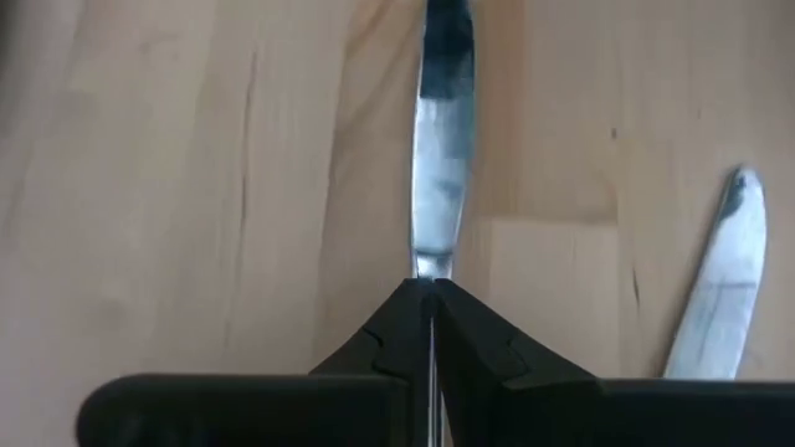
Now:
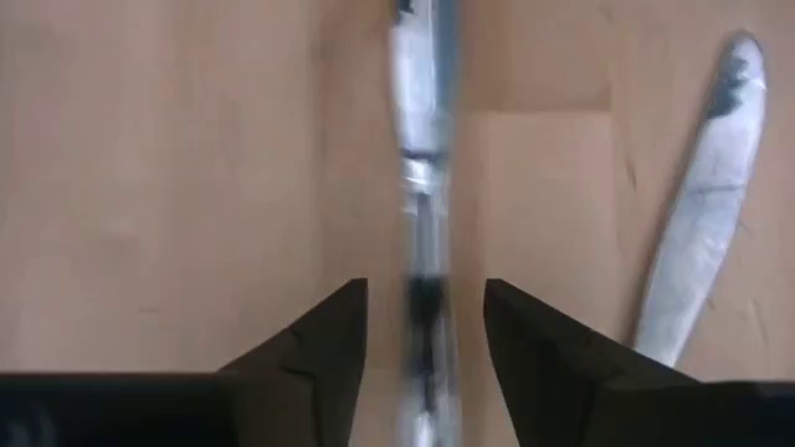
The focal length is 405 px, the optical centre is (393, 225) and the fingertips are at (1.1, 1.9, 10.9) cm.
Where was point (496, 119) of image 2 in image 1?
[502, 225]
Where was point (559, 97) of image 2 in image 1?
[566, 208]
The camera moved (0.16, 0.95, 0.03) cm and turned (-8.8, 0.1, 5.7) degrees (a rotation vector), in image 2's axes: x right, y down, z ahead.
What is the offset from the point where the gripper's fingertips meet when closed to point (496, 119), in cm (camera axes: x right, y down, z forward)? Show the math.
Same point in image 1: (502, 225)
Lens distortion: small
Corrected for the turn = (502, 225) rotated by (8.8, -0.1, -5.7) degrees = (499, 151)
Shift in y = 151 - 119 = 32 px
Pixels from centre = 151 - 225 = -74 px
Depth = (focal length * move down - pixels from centre * move ahead) / shift = (405 * 0.95 - (-74) * 0.03) / 32 = (384.75 - (-2.22)) / 32 = 386.97 / 32 = 12.1 cm
Right of the camera = (x - centre x) * depth / focal length = (496 - 393) * 12.1 / 405 = 3.1 cm
Down from the camera = (y - centre y) * depth / focal length = (119 - 225) * 12.1 / 405 = -3.2 cm
From the fingertips = (right, down, depth) - fingertips = (3.1, -3.2, 12.1) - (1.1, 1.9, 10.9) = (2.0, -5.1, 1.2) cm
Between the fingers? no
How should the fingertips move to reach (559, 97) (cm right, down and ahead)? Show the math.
Same point in image 1: (566, 208)
Lens distortion: small
Corrected for the turn = (566, 208) rotated by (8.8, -0.1, -5.7) degrees = (563, 127)
Shift in y = 127 - 97 = 30 px
Pixels from centre = 127 - 225 = -98 px
Depth = (focal length * move down - pixels from centre * move ahead) / shift = (405 * 0.95 - (-98) * 0.03) / 30 = (384.75 - (-2.94)) / 30 = 387.69 / 30 = 12.9 cm
Right of the camera = (x - centre x) * depth / focal length = (559 - 393) * 12.9 / 405 = 5.3 cm
Down from the camera = (y - centre y) * depth / focal length = (97 - 225) * 12.9 / 405 = -4.1 cm
From the fingertips = (right, down, depth) - fingertips = (5.3, -4.1, 12.9) - (1.1, 1.9, 10.9) = (4.2, -6.0, 2.0) cm
Between the fingers? no
